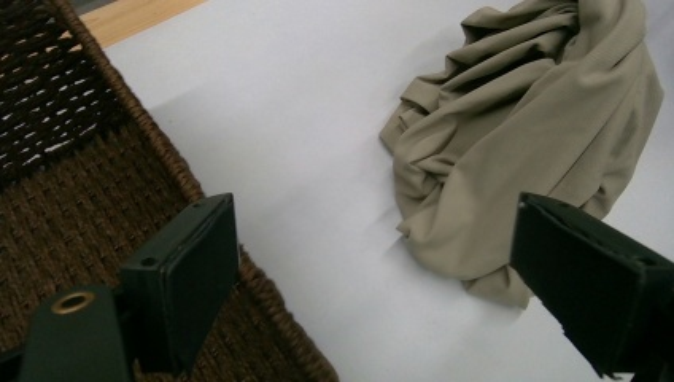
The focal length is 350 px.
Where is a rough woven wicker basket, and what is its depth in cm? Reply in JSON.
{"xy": [97, 179], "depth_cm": 26.9}
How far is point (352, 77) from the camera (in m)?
0.338
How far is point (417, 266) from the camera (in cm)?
25.4
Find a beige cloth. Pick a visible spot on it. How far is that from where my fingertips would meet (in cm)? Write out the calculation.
Where the fingertips would meet: at (366, 214), depth ≈ 11.4 cm
Beige cloth: at (530, 121), depth ≈ 20.0 cm
Ahead = object depth − fingertip depth = 20.0 − 11.4 = 8.6 cm
Right of the fingertips ≈ 10.3 cm
Down from the fingertips ≈ -4.8 cm
Total distance = √(ahead² + right² + down²) = √(8.6² + 10.3² + (-4.8)²) = 14.3 cm
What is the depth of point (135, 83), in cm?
32.6
